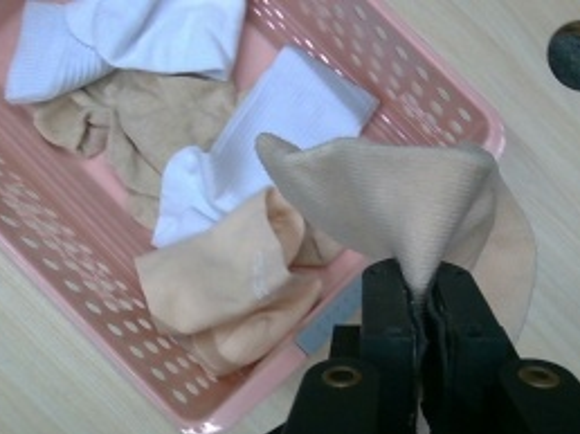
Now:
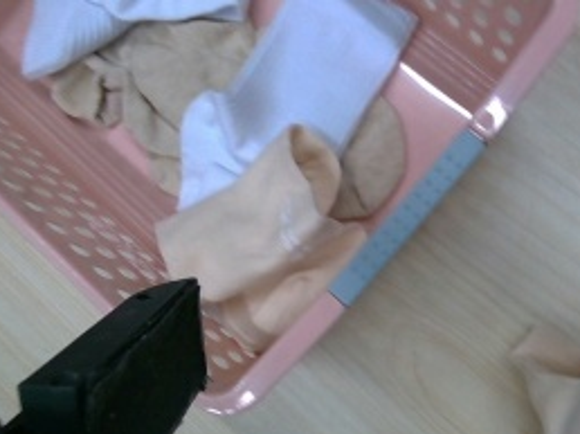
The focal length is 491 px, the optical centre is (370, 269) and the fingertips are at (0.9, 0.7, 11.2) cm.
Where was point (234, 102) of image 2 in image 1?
[217, 160]
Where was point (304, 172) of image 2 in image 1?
[274, 228]
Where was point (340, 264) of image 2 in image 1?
[299, 309]
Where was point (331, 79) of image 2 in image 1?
[303, 146]
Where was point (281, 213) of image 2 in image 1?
[254, 265]
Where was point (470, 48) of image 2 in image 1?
[422, 135]
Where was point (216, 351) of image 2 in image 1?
[187, 378]
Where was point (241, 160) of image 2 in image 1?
[218, 209]
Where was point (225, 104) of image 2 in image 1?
[210, 162]
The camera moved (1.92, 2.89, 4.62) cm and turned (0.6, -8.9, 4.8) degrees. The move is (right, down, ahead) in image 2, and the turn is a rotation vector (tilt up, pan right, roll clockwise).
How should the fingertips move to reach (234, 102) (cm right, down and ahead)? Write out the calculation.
Same point in image 1: (217, 160)
Lens distortion: small
Corrected for the turn = (217, 160) rotated by (-0.6, 8.9, -4.8) degrees = (290, 179)
Parallax in y = 179 - 102 = 77 px
Pixels from centre = 179 - 269 = -90 px
Depth = (focal length × move down - pixels from centre × move ahead) / parallax = (491 × 2.89 - (-90) × 4.62) / 77 = (1418.99 - (-415.8)) / 77 = 1834.79 / 77 = 23.8 cm
Right of the camera = (x - centre x) × depth / focal length = (234 - 370) × 23.8 / 491 = -6.6 cm
Down from the camera = (y - centre y) × depth / focal length = (102 - 269) × 23.8 / 491 = -8.1 cm
Offset = (right, down, depth) - fingertips = (-6.6, -8.1, 23.8) - (0.9, 0.7, 11.2) = (-7.5, -8.8, 12.6) cm
Between the fingers? no
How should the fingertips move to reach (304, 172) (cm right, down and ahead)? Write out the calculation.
Same point in image 1: (274, 228)
Lens distortion: small
Corrected for the turn = (274, 228) rotated by (-0.6, 8.9, -4.8) degrees = (349, 239)
Parallax in y = 239 - 172 = 67 px
Pixels from centre = 239 - 269 = -30 px
Depth = (focal length × move down - pixels from centre × move ahead) / parallax = (491 × 2.89 - (-30) × 4.62) / 67 = (1418.99 - (-138.6)) / 67 = 1557.59 / 67 = 23.2 cm
Right of the camera = (x - centre x) × depth / focal length = (304 - 370) × 23.2 / 491 = -3.1 cm
Down from the camera = (y - centre y) × depth / focal length = (172 - 269) × 23.2 / 491 = -4.6 cm
Offset = (right, down, depth) - fingertips = (-3.1, -4.6, 23.2) - (0.9, 0.7, 11.2) = (-4.0, -5.3, 12.0) cm
Between the fingers? no
